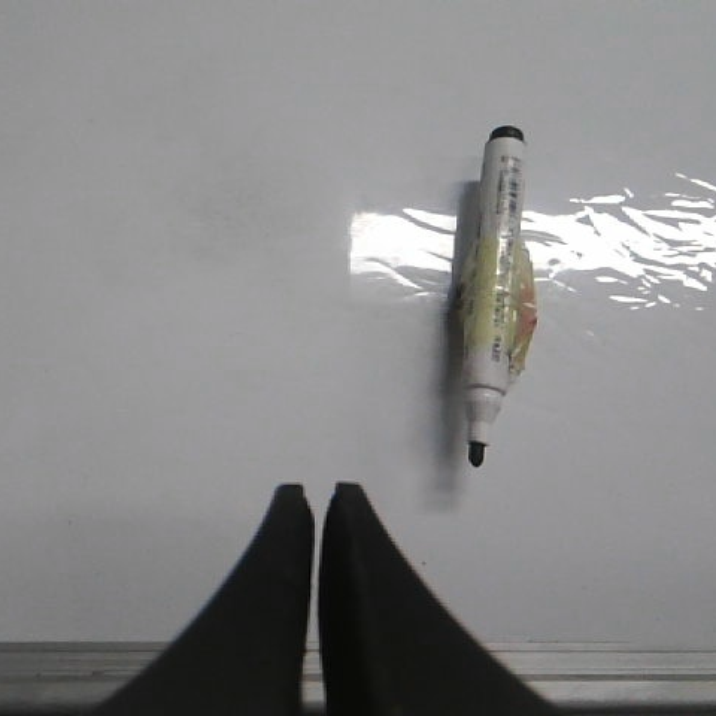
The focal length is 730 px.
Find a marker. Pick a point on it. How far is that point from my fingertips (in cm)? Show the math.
Where the fingertips would meet: at (318, 537), depth ≈ 11.6 cm
Marker: at (495, 290), depth ≈ 25.7 cm
Ahead = object depth - fingertip depth = 25.7 - 11.6 = 14.1 cm
Right of the fingertips ≈ 6.2 cm
Down from the fingertips ≈ -4.6 cm
Straight-line distance = √(ahead² + right² + down²) = √(14.1² + 6.2² + (-4.6)²) = 16.1 cm
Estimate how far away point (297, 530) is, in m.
0.096
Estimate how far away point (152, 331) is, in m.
0.272
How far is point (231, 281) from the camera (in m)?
0.281
